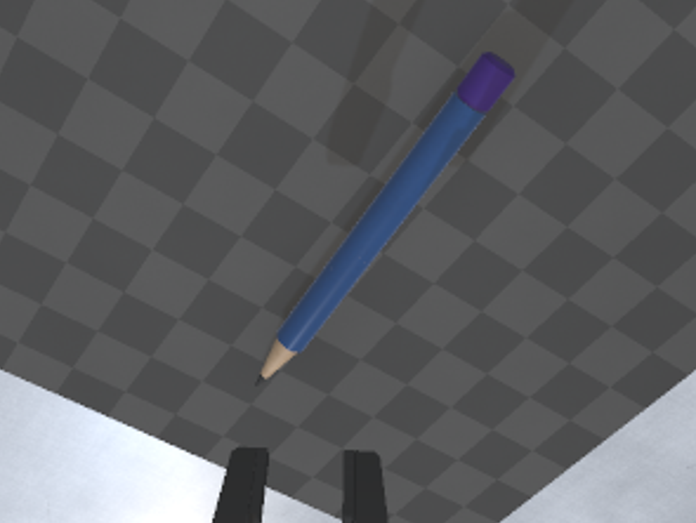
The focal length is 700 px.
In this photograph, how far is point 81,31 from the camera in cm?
14.5

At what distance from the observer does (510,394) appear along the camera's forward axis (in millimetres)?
207

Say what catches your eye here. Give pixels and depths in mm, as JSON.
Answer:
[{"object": "pen", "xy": [392, 206], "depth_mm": 160}]

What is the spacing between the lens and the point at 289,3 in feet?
0.466

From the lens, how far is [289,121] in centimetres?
15.7

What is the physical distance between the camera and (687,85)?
0.153 m

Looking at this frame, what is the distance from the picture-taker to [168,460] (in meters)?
0.225

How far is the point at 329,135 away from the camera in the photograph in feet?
0.522
